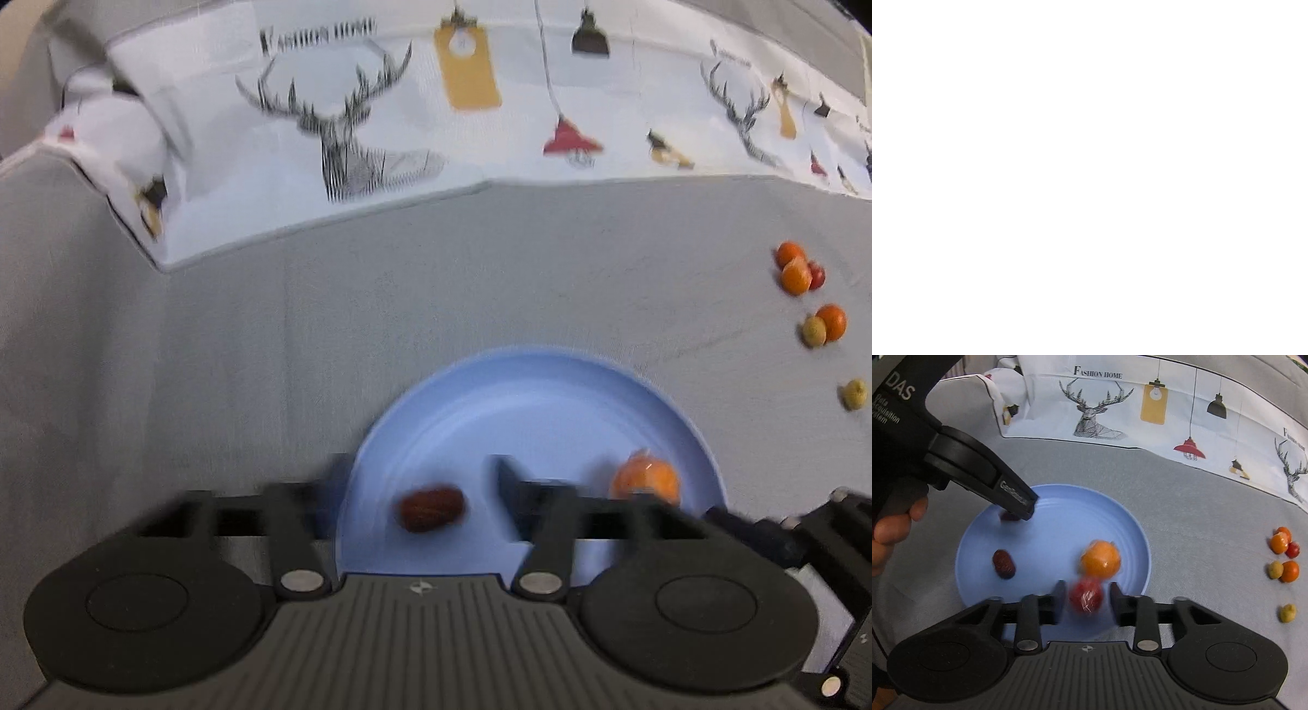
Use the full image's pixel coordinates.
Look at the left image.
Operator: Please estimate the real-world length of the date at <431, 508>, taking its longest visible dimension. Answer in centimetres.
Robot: 3.5 cm
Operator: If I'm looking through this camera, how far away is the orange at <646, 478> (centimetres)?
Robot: 16.3 cm
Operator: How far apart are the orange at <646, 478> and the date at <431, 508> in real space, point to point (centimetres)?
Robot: 10.3 cm
